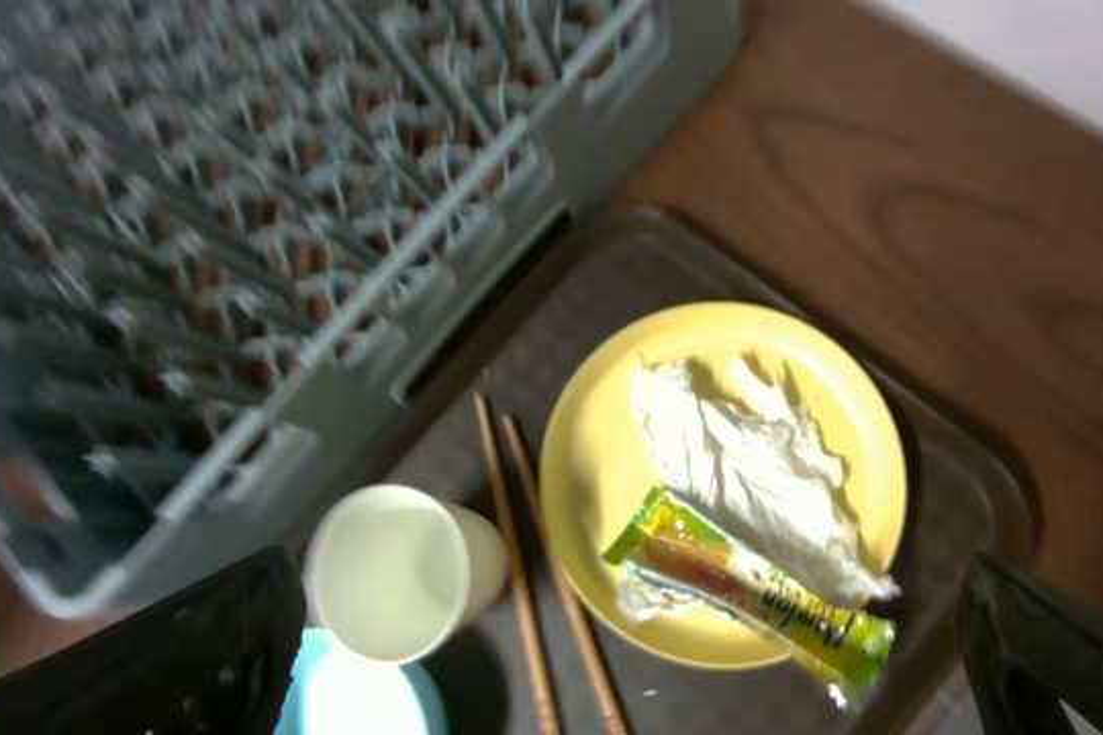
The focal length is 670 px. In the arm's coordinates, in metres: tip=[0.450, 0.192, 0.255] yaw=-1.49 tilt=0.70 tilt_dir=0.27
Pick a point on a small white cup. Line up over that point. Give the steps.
Small white cup: at (407, 560)
Spot straight below the gripper: (704, 559)
Error right in the picture ≈ -0.157 m
Error up in the picture ≈ -0.001 m
Picture right, in the arm's axes = (cos(yaw), sin(yaw)) = (cos(-1.49), sin(-1.49)) = (0.081, -0.997)
Picture up, in the arm's axes = (-sin(yaw), cos(yaw)) = (0.997, 0.081)
Move = error right × picture right + error up × picture up = -0.157 × (0.081, -0.997) + (-0.001) × (0.997, 0.081) = (-0.014, 0.156) m
Goal = tip + move = (0.450, 0.192) + (-0.014, 0.156) = (0.436, 0.348) m
Distance to move = √((-0.014)² + 0.156²) = 0.157 m
Lined up before the move (within 0.02 m)? 0.157 ≥ 0.02, so no
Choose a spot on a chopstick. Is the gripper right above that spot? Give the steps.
Chopstick: at (542, 695)
Spot straight below the gripper: (704, 559)
Error right in the picture ≈ -0.087 m
Error up in the picture ≈ -0.069 m
Picture right, in the arm's axes = (cos(yaw), sin(yaw)) = (cos(-1.49), sin(-1.49)) = (0.081, -0.997)
Picture up, in the arm's axes = (-sin(yaw), cos(yaw)) = (0.997, 0.081)
Move = error right × picture right + error up × picture up = -0.087 × (0.081, -0.997) + (-0.069) × (0.997, 0.081) = (-0.076, 0.081) m
Goal = tip + move = (0.450, 0.192) + (-0.076, 0.081) = (0.374, 0.273) m
Distance to move = √((-0.076)² + 0.081²) = 0.111 m
Lined up (within 0.02 m)? 0.111 ≥ 0.02, so no
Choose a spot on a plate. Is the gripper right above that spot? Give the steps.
Plate: at (597, 472)
Spot straight below the gripper: (704, 559)
Error right in the picture ≈ -0.057 m
Error up in the picture ≈ 0.046 m
Picture right, in the arm's axes = (cos(yaw), sin(yaw)) = (cos(-1.49), sin(-1.49)) = (0.081, -0.997)
Picture up, in the arm's axes = (-sin(yaw), cos(yaw)) = (0.997, 0.081)
Move = error right × picture right + error up × picture up = -0.057 × (0.081, -0.997) + 0.046 × (0.997, 0.081) = (0.041, 0.061) m
Goal = tip + move = (0.450, 0.192) + (0.041, 0.061) = (0.491, 0.253) m
Distance to move = √(0.041² + 0.061²) = 0.073 m
Lined up (within 0.02 m)? 0.073 ≥ 0.02, so no
